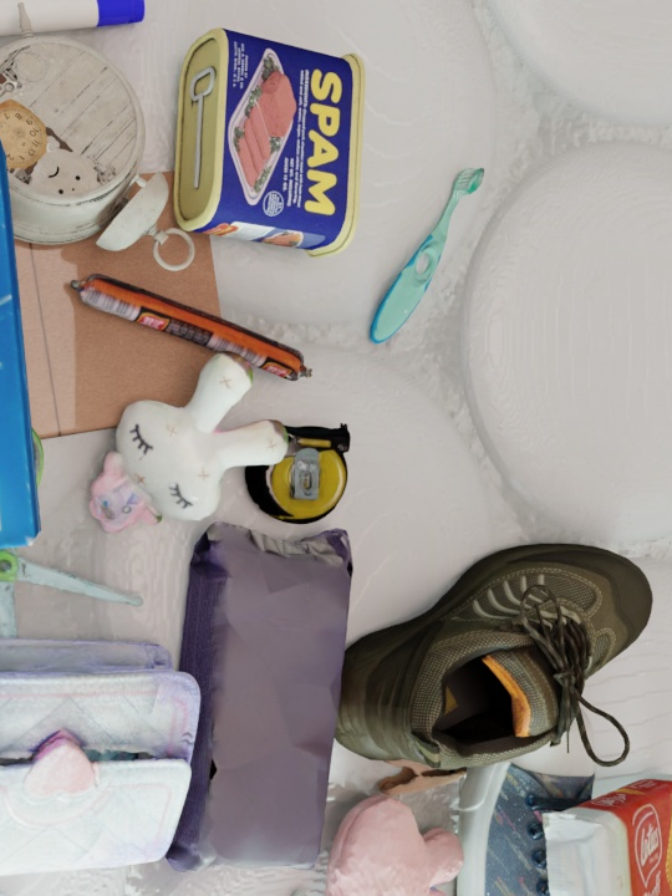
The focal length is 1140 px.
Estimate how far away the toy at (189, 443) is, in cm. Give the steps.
Opposite edges: (103, 529), (279, 424)
Physical size ≈ 11.6 cm
Apparent size = √((279 − 103)² + (529 − 424)²) = 205 px
Depth = focal length × physical size ÷ apparent size = 1140 × 11.6 ÷ 205 = 64.5 cm
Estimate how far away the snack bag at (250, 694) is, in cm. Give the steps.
Opposite edges: (272, 537), (244, 865)
Physical size ≈ 19.2 cm
Apparent size = √((272 − 244)² + (865 − 537)²) = 329 px
Depth = focal length × physical size ÷ apparent size = 1140 × 19.2 ÷ 329 = 66.5 cm
